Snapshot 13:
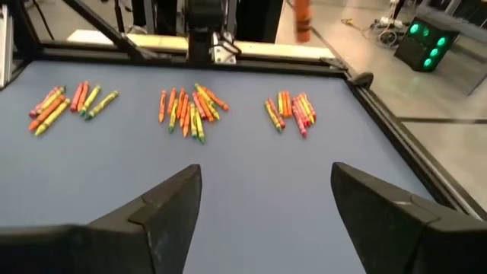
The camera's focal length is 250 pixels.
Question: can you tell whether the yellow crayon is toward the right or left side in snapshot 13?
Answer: Left

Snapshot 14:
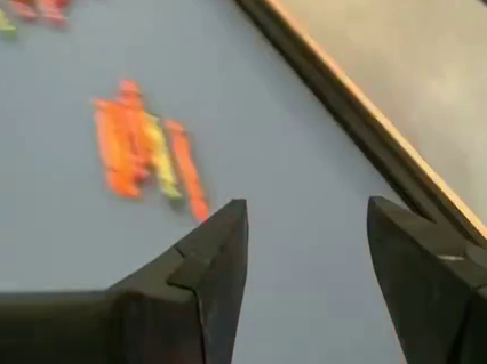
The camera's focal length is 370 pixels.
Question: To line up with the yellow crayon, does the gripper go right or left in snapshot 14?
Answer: Left

